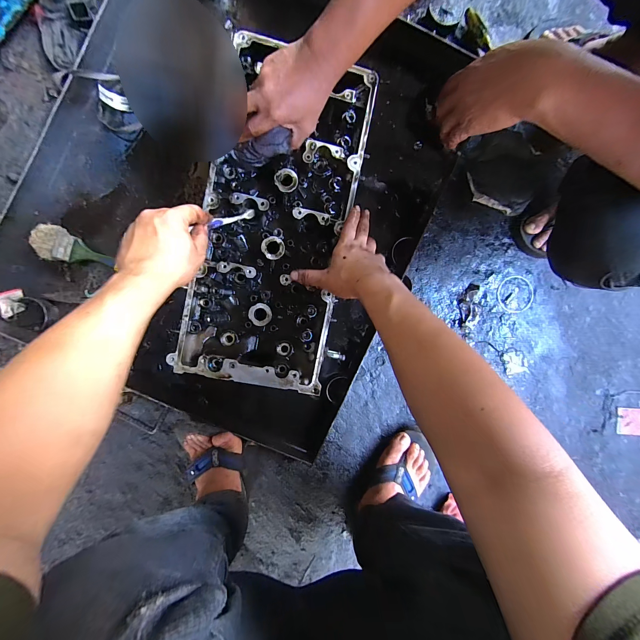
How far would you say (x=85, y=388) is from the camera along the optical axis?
220 millimetres

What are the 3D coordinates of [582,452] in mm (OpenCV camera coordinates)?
(567, 287, 606)

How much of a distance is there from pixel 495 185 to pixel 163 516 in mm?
776

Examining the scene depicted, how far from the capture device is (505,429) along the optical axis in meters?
0.20

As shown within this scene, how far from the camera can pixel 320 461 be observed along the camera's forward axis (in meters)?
0.58

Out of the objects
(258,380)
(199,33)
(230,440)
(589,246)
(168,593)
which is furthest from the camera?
(199,33)

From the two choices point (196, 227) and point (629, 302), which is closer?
point (196, 227)

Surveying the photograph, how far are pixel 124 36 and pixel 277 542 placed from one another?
1.03 metres

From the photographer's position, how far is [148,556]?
0.24 m

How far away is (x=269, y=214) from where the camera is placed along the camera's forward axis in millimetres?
471

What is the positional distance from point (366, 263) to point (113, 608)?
379mm

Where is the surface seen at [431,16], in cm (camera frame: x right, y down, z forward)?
(22.1, -60.0, 55.7)

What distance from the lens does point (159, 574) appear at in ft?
0.74

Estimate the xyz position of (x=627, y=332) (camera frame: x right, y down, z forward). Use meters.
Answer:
(0.670, 0.028, 0.613)

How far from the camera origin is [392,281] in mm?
336

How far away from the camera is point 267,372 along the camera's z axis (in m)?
0.45

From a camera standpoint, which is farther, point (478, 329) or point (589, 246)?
point (478, 329)

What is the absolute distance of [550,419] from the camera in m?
0.60

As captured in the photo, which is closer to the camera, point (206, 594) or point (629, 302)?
point (206, 594)

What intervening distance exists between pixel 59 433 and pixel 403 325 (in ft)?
0.96

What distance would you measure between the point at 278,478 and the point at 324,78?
67.4cm

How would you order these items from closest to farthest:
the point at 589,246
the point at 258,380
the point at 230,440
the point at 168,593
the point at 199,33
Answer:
the point at 168,593
the point at 589,246
the point at 258,380
the point at 230,440
the point at 199,33

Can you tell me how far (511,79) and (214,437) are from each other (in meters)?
0.62
